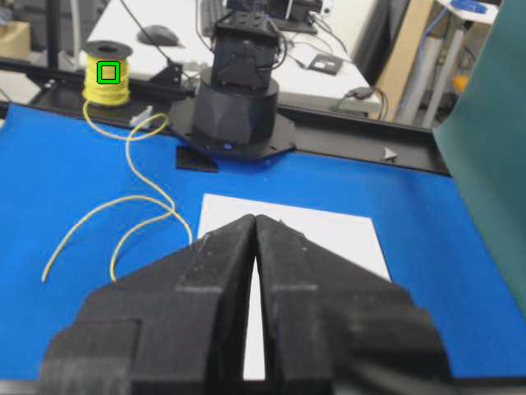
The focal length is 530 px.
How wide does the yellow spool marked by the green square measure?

6.9 centimeters

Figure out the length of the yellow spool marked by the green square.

10.8 centimeters

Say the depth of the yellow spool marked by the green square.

85.4 centimeters

